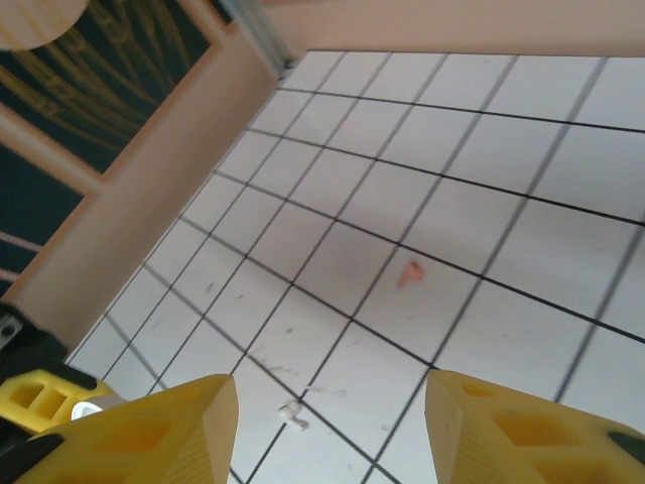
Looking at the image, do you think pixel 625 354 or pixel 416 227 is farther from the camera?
pixel 416 227

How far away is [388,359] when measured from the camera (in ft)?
1.289

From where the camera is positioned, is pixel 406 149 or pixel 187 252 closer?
pixel 406 149

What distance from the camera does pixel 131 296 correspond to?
64.4 cm

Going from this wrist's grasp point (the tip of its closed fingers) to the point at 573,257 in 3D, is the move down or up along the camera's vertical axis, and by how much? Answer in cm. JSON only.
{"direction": "up", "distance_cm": 2.4}

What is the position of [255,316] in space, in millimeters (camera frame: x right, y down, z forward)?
(-84, 88, 502)

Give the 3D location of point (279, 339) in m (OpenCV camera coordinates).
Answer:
(-0.050, 0.109, 0.467)

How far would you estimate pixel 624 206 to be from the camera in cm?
35.9

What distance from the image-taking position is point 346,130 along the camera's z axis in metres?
0.595

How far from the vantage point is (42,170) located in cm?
60.1

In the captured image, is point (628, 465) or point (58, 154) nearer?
point (628, 465)

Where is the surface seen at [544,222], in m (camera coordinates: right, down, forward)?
(0.217, -0.023, 0.386)

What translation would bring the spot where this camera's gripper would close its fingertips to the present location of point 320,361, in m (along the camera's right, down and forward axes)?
(-0.003, 0.089, 0.334)

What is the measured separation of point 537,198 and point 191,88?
0.607m

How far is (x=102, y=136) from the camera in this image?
644 mm

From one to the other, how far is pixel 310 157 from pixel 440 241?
0.849ft

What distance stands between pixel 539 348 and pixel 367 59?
0.522 metres

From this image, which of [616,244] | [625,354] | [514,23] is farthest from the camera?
[514,23]

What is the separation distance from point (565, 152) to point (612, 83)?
9.9 cm

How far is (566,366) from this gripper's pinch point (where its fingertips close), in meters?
0.307

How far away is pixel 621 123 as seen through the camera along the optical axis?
1.306 ft

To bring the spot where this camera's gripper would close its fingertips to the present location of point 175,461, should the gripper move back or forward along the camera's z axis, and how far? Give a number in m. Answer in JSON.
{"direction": "back", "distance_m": 0.033}

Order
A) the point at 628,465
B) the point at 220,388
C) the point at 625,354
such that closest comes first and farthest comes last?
the point at 628,465 → the point at 220,388 → the point at 625,354

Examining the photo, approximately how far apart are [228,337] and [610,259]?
1.368 feet

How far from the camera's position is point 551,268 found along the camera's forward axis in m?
0.362

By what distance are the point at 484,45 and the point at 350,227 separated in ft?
1.019

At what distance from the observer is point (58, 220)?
0.634 metres
